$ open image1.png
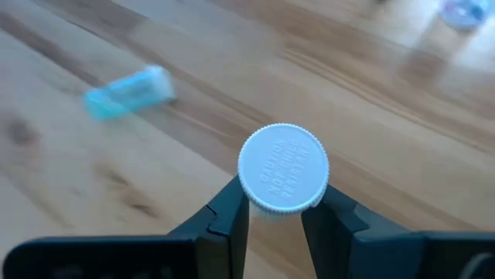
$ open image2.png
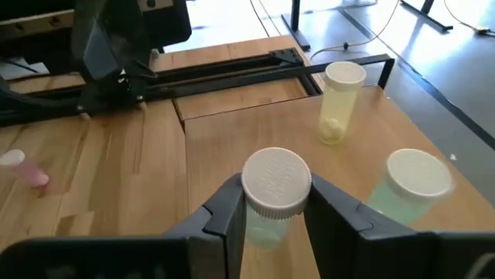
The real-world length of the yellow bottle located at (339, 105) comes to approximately 66 millimetres.
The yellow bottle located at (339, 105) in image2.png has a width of 24 millimetres.
